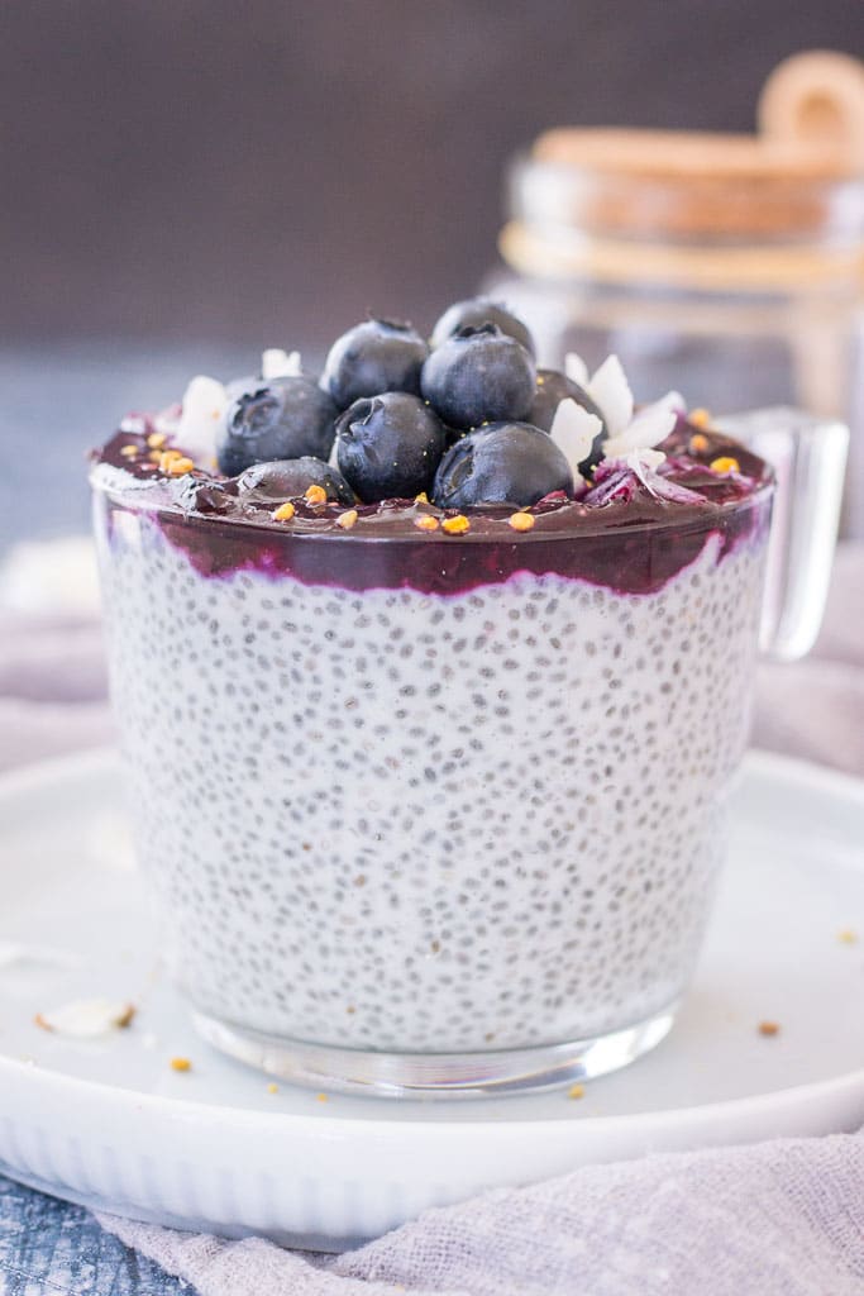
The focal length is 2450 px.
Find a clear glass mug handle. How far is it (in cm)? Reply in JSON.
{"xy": [796, 520], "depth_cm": 34.0}
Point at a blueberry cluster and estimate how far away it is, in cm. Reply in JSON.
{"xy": [407, 419], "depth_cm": 27.1}
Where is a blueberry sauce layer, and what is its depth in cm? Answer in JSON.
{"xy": [454, 543], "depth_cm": 26.0}
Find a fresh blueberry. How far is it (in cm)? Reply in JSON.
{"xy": [501, 468], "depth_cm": 26.5}
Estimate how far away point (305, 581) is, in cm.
26.5
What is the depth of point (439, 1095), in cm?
28.6
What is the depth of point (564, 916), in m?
0.282
